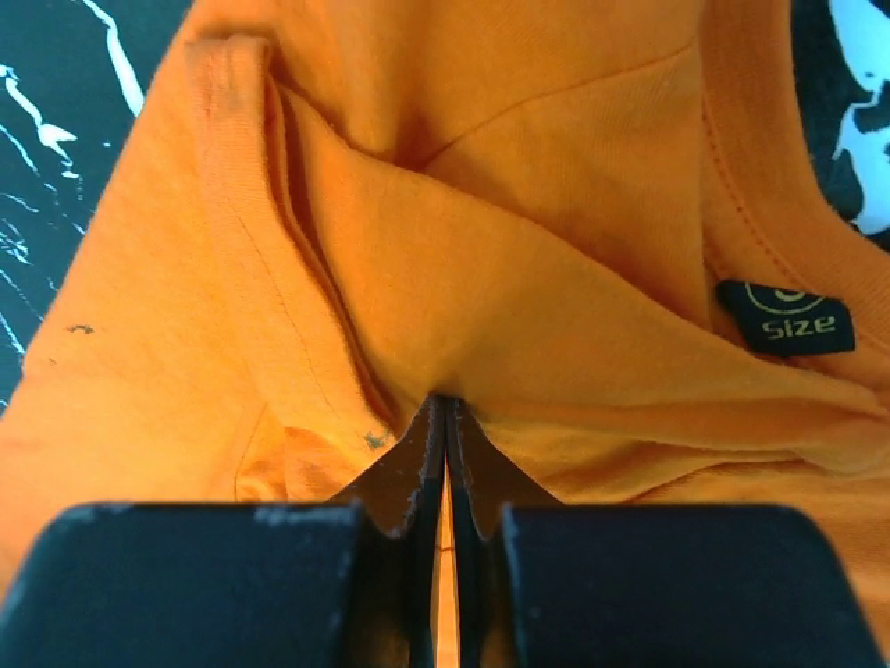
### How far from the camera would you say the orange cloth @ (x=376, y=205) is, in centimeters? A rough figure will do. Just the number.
12

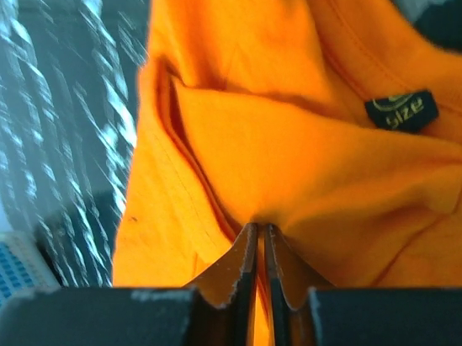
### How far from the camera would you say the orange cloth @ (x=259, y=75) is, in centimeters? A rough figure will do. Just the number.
12

